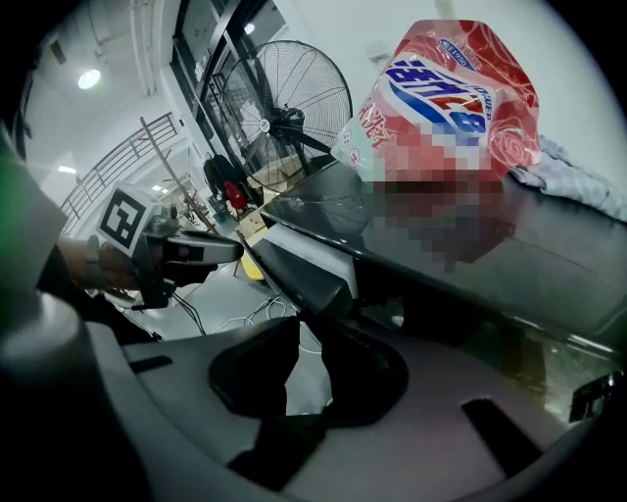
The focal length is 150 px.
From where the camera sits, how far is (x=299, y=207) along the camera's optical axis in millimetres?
172

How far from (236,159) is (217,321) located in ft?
9.09

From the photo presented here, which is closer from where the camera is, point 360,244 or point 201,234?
point 360,244

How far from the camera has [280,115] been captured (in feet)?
1.84

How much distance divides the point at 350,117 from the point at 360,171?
0.52 metres

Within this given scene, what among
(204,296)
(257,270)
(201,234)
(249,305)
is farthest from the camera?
(204,296)

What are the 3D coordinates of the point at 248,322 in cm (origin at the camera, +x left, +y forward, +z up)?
(52.8, 108.0, -62.9)

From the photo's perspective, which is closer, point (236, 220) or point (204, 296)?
point (204, 296)

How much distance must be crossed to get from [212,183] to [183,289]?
206.0cm

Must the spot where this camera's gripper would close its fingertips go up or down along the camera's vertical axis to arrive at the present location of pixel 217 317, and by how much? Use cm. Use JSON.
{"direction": "down", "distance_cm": 65.3}

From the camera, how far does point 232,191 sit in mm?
2595

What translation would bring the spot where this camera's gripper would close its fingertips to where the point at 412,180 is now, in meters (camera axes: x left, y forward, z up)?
(-0.108, 0.019, 0.118)

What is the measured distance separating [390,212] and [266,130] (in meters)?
0.74

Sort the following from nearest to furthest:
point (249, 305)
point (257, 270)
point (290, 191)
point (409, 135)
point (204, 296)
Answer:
point (409, 135) → point (290, 191) → point (257, 270) → point (249, 305) → point (204, 296)

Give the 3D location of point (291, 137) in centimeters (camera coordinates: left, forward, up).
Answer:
(10.8, 65.5, 55.1)

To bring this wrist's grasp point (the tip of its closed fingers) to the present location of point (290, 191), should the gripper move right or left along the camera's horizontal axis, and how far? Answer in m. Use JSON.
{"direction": "left", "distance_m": 0.030}

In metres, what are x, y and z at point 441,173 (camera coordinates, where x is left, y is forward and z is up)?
(-0.127, 0.109, 0.071)

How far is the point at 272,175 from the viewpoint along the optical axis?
117.2 centimetres

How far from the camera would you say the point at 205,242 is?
162mm

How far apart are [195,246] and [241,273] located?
1612 mm

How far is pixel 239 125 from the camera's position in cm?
167.7

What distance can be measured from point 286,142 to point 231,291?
4.795ft

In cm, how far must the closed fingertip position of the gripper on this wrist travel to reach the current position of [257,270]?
58.7

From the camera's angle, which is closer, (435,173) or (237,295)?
(435,173)

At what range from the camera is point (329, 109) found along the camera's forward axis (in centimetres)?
49.1

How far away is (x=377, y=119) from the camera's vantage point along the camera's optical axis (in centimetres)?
12.2

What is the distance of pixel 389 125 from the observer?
0.12m
